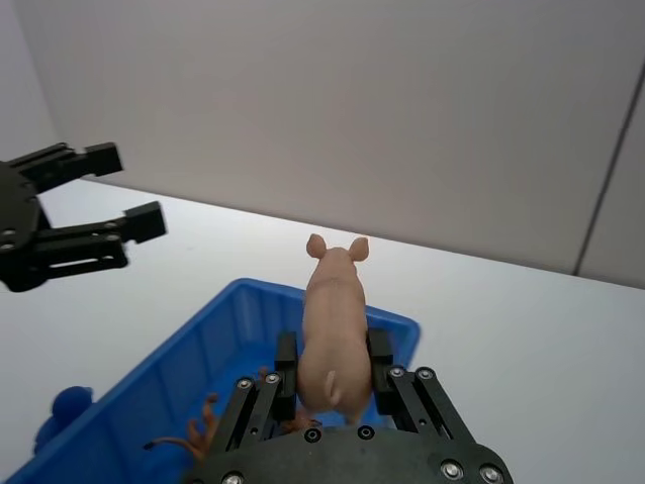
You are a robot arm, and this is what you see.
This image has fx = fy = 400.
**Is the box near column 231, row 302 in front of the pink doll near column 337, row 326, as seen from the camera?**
no

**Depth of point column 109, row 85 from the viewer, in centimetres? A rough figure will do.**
Estimated at 68 centimetres.

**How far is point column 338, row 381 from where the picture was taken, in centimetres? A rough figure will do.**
Roughly 14 centimetres.

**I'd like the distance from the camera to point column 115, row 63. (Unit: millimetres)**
Depth: 653 millimetres.

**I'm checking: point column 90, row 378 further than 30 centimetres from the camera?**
yes

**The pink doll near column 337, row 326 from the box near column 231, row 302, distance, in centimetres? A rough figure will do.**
Looks like 23 centimetres.

